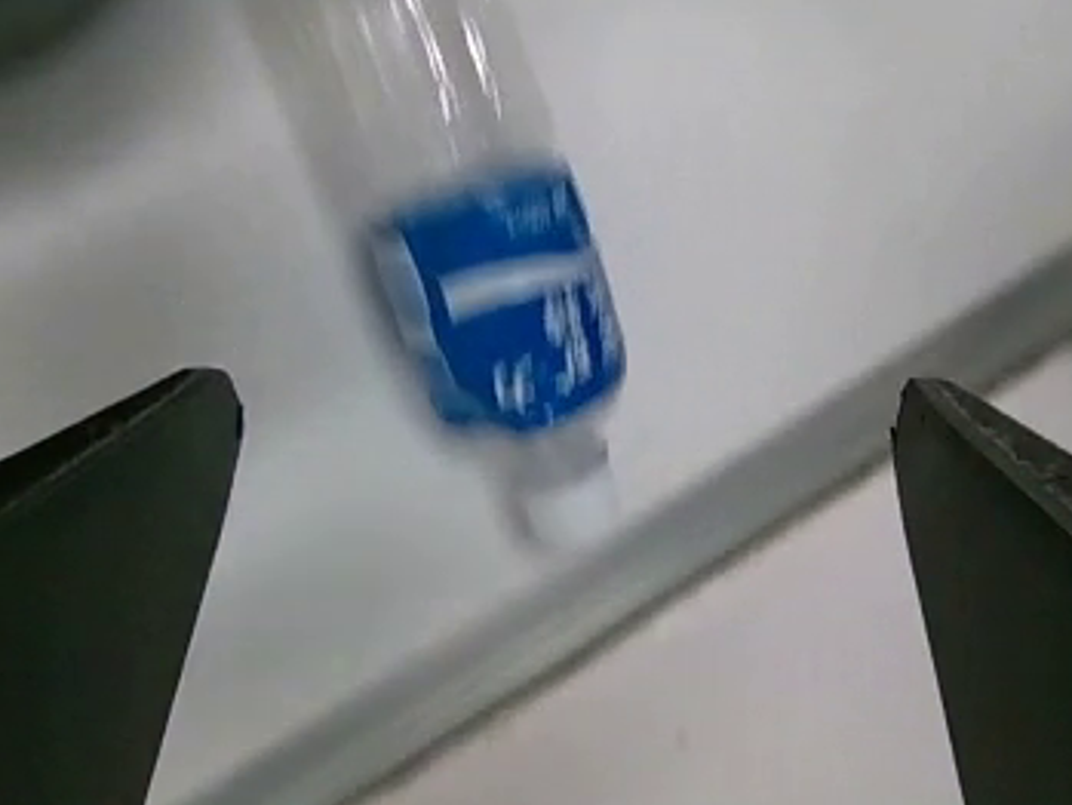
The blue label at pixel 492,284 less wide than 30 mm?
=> No.
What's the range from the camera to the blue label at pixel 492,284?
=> 332 mm.
